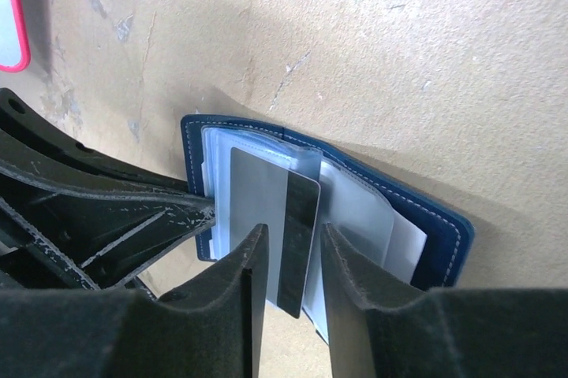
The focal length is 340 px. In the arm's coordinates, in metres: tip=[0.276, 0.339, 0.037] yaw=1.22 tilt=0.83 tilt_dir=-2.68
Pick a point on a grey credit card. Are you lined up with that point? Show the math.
Grey credit card: pixel (273, 193)
Going straight down, the gripper lands at: (308, 221)
Error right in the image ≈ -0.021 m
Error up in the image ≈ 0.010 m
Image right, in the arm's axes = (cos(yaw), sin(yaw)) = (cos(1.22), sin(1.22)) = (0.344, 0.939)
Image up, in the arm's axes = (-sin(yaw), cos(yaw)) = (-0.939, 0.344)
Move = error right · image right + error up · image up = -0.021 · (0.344, 0.939) + 0.010 · (-0.939, 0.344) = (-0.017, -0.016) m
New position = tip + move = (0.276, 0.339) + (-0.017, -0.016) = (0.259, 0.323) m
Distance to move = √((-0.017)² + (-0.016)²) = 0.023 m
Lined up (within 0.02 m)? 0.023 ≥ 0.02, so no
